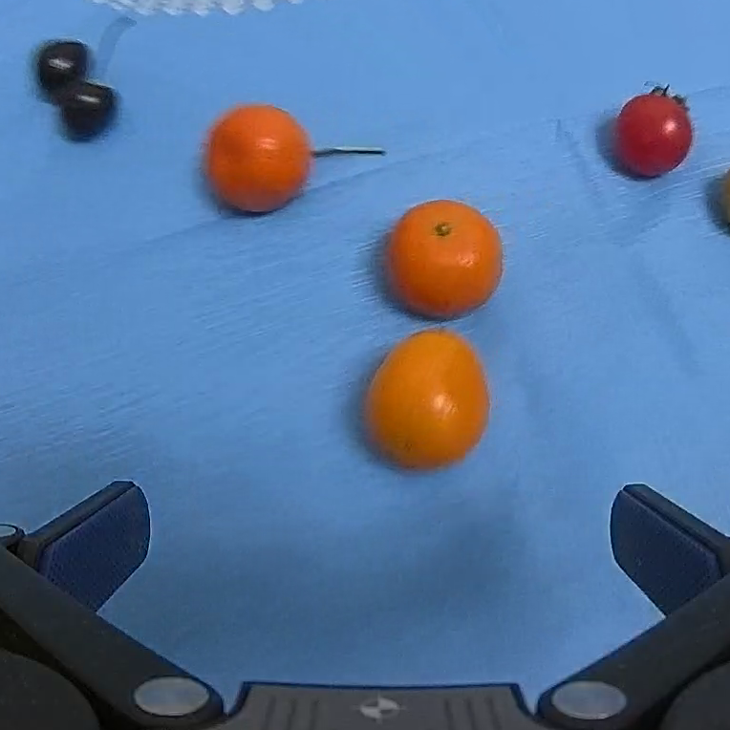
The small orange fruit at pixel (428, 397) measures 36 mm across.
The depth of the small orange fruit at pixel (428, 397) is 196 mm.
